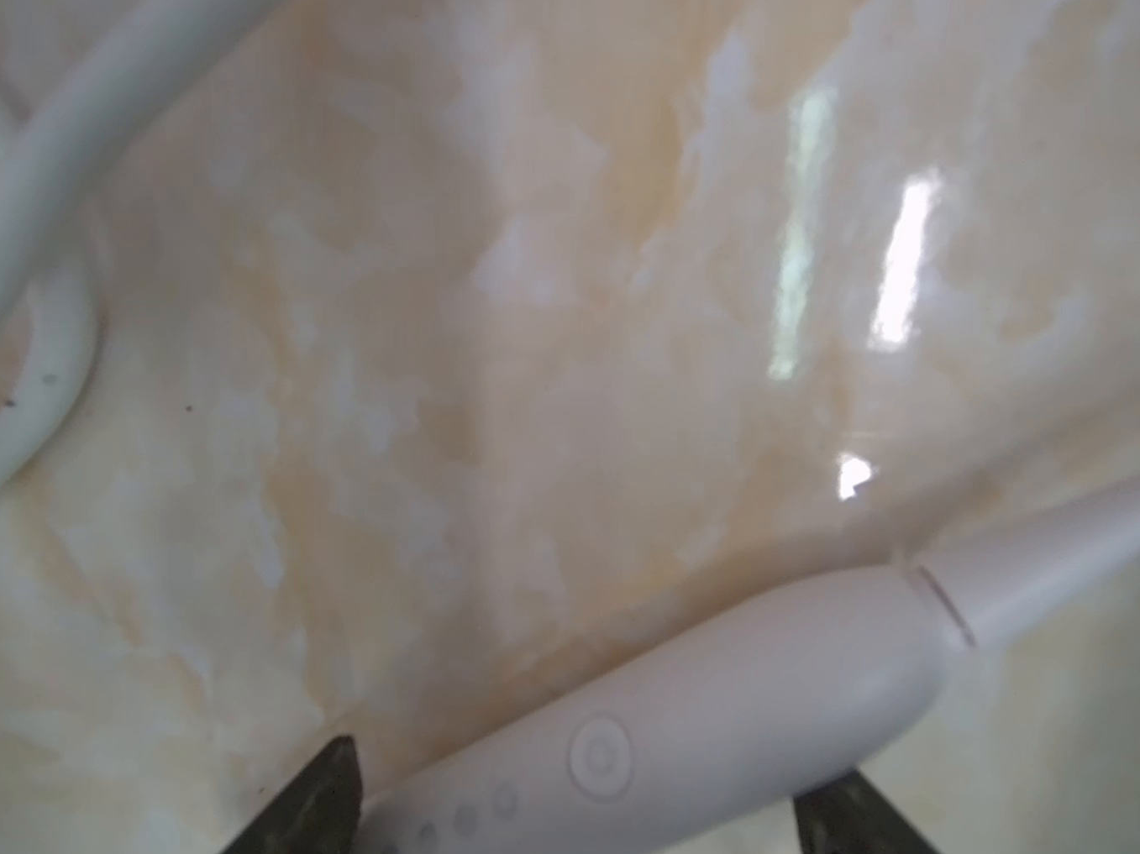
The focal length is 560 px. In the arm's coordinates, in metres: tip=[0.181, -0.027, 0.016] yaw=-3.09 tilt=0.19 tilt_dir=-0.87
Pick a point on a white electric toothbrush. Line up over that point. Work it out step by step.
White electric toothbrush: at (663, 741)
Where the gripper would land: (581, 776)
Offset right in the image ~ 0.012 m
Offset up in the image ~ 0.021 m
Image right, in the arm's axes = (cos(yaw), sin(yaw)) = (cos(-3.09), sin(-3.09)) = (-0.999, -0.052)
Image up, in the arm's axes = (-sin(yaw), cos(yaw)) = (0.052, -0.999)
Move = offset right * image right + offset up * image up = 0.012 * (-0.999, -0.052) + 0.021 * (0.052, -0.999) = (-0.011, -0.022) m
Target = tip + move = (0.181, -0.027) + (-0.011, -0.022) = (0.170, -0.049) m
Length of the move = sqrt((-0.011)**2 + (-0.022)**2) = 0.025 m
Already lined up (within 0.02 m)? 0.025 >= 0.02, so no
